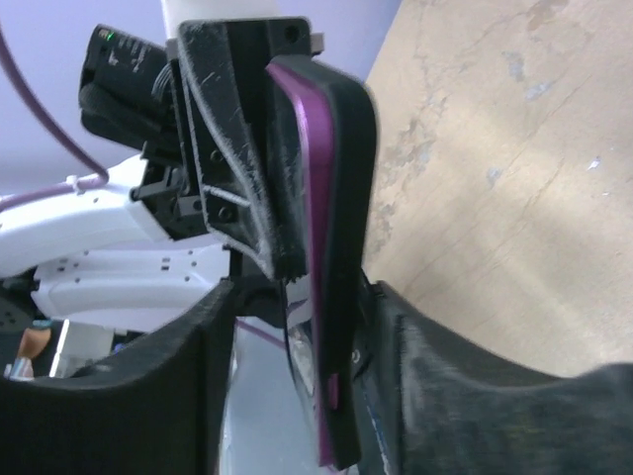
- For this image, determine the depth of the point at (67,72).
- It's 57.9 centimeters away.
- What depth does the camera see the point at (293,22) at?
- About 20.1 centimeters.
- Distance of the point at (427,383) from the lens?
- It's roughly 7.4 centimeters from the lens.
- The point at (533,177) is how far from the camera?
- I'd estimate 31.2 centimeters.
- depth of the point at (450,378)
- Approximately 6.7 centimeters.
